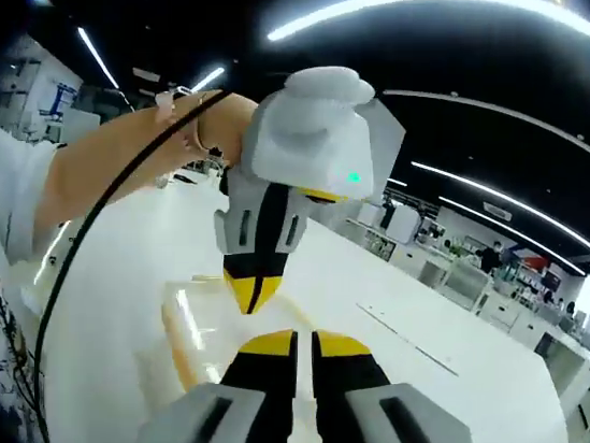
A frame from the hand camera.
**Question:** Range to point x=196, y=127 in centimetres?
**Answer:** 16.4 centimetres.

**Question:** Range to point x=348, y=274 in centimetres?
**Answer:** 70.0 centimetres.

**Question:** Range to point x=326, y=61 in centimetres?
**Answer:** 261.5 centimetres.

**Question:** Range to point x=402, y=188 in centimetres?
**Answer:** 552.0 centimetres.

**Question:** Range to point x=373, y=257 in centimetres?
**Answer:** 110.6 centimetres.

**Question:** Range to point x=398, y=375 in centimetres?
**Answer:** 27.4 centimetres.

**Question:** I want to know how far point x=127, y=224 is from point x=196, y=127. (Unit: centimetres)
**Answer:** 42.3 centimetres.

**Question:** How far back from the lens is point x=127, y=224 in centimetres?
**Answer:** 43.2 centimetres.

